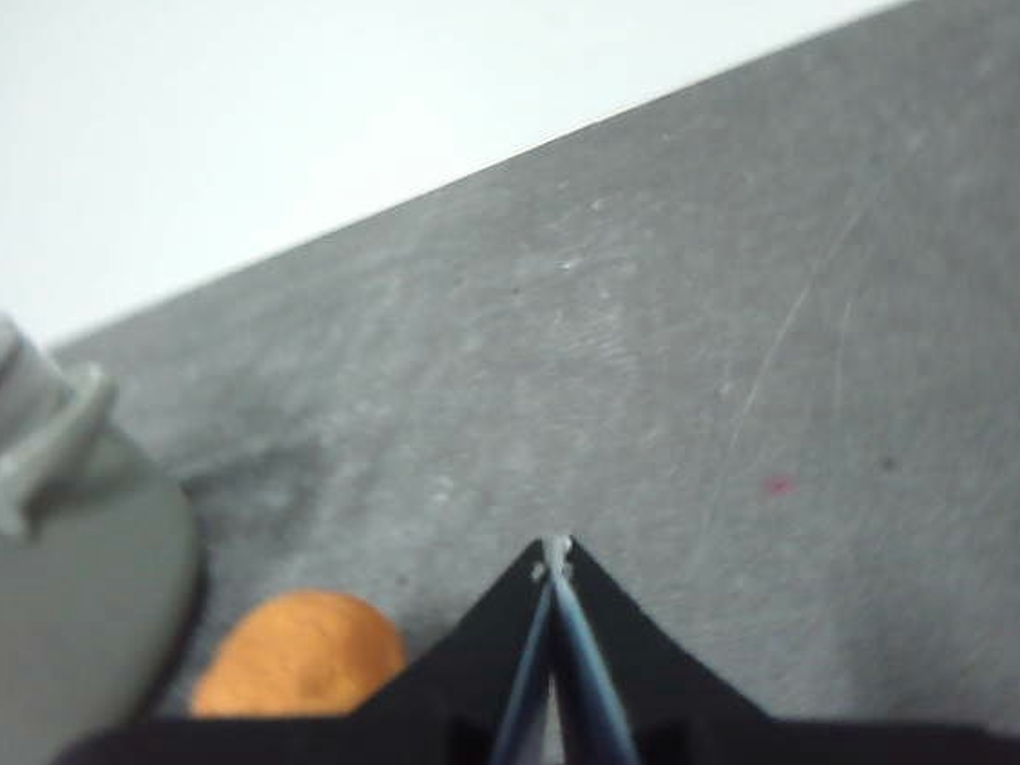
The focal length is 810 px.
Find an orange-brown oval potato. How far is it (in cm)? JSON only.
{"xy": [308, 653], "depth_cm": 24.5}
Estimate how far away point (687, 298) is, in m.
0.43
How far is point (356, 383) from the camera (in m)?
0.51
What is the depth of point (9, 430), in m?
0.30
